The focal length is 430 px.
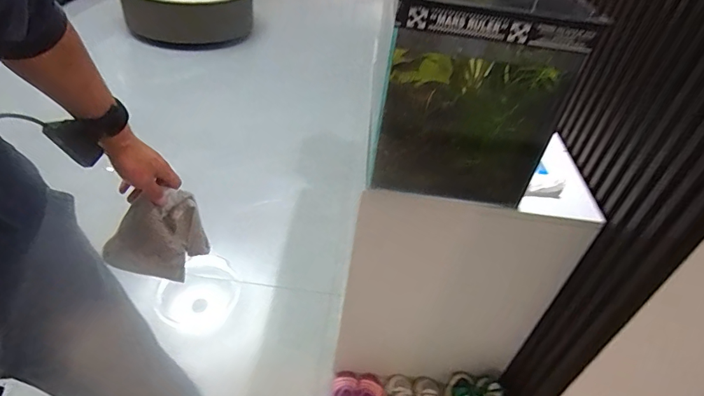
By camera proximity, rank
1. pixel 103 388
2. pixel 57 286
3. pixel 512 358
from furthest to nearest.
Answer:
pixel 512 358
pixel 103 388
pixel 57 286

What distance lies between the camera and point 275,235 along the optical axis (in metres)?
1.779

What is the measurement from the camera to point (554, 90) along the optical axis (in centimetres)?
70.6

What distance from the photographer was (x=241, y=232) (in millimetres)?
1778

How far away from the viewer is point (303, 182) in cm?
198.7

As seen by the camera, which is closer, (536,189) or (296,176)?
(536,189)

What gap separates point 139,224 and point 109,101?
22.2 cm

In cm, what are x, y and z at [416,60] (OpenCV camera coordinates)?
(14.6, -31.2, 98.0)

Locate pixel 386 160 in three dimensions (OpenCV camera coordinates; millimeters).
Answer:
(70, -78, 891)

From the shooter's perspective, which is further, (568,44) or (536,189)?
(536,189)

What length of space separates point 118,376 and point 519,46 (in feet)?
2.510

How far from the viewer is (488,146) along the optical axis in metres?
0.821

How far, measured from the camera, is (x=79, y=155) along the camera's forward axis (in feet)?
1.904

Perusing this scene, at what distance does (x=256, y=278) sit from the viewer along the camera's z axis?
1618 millimetres

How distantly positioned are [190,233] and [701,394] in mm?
1034

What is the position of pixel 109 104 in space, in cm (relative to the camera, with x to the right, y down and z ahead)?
(-32.5, -12.5, 58.0)

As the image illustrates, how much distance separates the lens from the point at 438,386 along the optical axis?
4.117 feet

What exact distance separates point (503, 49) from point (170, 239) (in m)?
0.625

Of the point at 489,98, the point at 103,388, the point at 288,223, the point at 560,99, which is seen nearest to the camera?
the point at 103,388

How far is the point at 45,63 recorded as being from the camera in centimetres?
48.0

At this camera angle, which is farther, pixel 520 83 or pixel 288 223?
pixel 288 223

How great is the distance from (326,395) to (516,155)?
0.878 metres

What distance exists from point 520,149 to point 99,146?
0.690 m
